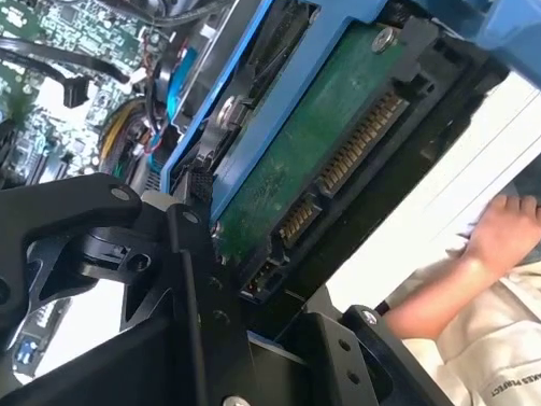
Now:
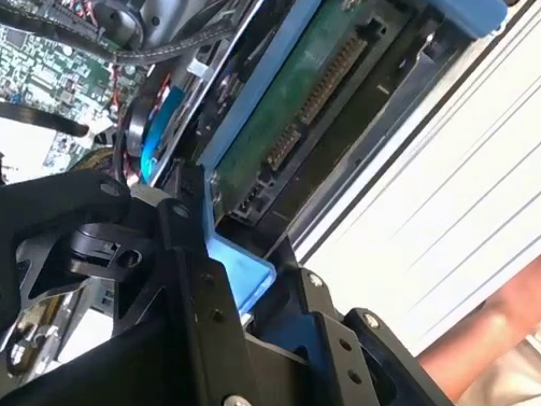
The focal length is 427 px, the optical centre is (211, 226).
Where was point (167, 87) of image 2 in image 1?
[185, 49]
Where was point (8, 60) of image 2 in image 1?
[61, 33]
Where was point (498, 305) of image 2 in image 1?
[475, 251]
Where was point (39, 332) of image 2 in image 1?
hidden
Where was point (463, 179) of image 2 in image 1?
hidden
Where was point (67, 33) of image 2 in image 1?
[123, 3]
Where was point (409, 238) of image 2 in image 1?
hidden
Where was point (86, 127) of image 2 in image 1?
[127, 77]
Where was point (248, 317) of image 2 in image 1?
hidden
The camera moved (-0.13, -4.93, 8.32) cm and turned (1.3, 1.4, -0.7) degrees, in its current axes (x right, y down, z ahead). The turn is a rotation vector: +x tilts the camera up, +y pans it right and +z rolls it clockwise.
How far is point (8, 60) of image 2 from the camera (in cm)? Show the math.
In image 1: (61, 33)
Lens distortion: small
With the camera's turn undone = (61, 33) rotated by (-1.3, -1.4, 0.7) degrees = (53, 41)
Shift in x = 53 − 8 = 45 px
Pixels from centre = 53 − 211 = -158 px
Depth = (focal length × move right − pixels from centre × move ahead) / shift = (427 × (-0.13) − (-158) × 8.32) / 45 = (-55.51 − (-1314.56)) / 45 = 1259.05 / 45 = 28.0 cm
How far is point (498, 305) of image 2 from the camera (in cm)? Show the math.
In image 1: (475, 251)
Lens distortion: small
With the camera's turn undone = (475, 251) rotated by (-1.3, -1.4, 0.7) degrees = (461, 263)
Shift in y = 263 − 305 = -42 px
Pixels from centre = 263 − 226 = 37 px
Depth = (focal length × move down − pixels from centre × move ahead) / shift = (427 × (-4.93) − 37 × 8.32) / (-42) = (-2105.11 − 307.84) / (-42) = -2412.95 / (-42) = 57.5 cm
